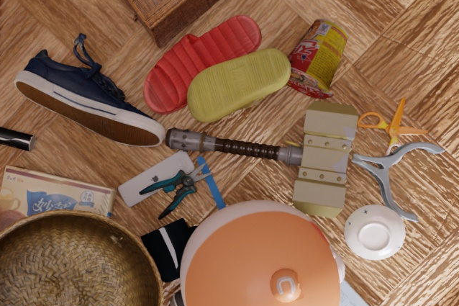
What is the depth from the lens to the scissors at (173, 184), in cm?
119.3
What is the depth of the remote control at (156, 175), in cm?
122.4
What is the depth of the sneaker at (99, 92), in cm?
120.0
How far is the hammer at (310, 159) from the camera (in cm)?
116.4
